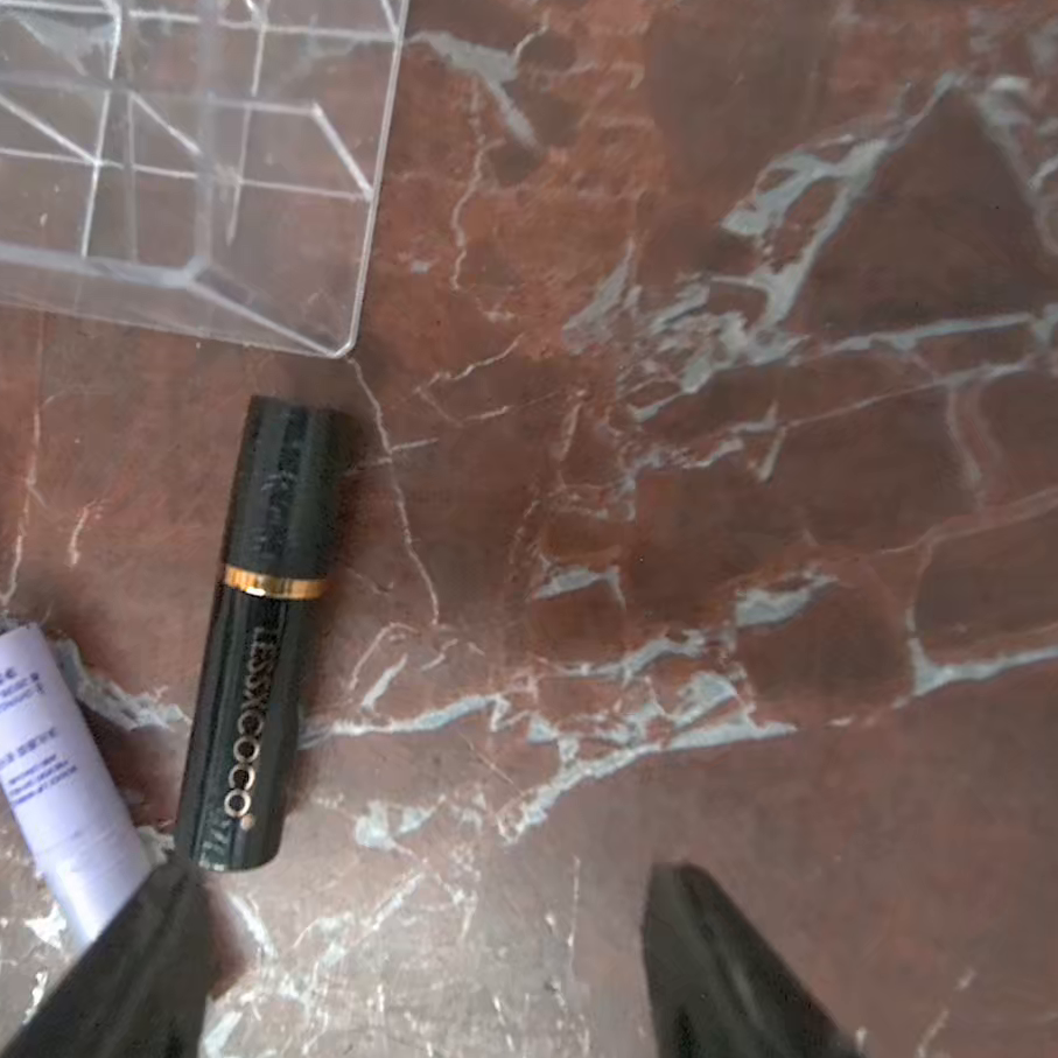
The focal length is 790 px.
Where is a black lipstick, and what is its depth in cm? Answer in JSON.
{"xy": [280, 532], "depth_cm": 14.1}
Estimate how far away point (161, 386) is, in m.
0.163
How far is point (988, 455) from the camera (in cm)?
13.8
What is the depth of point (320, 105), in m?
0.157
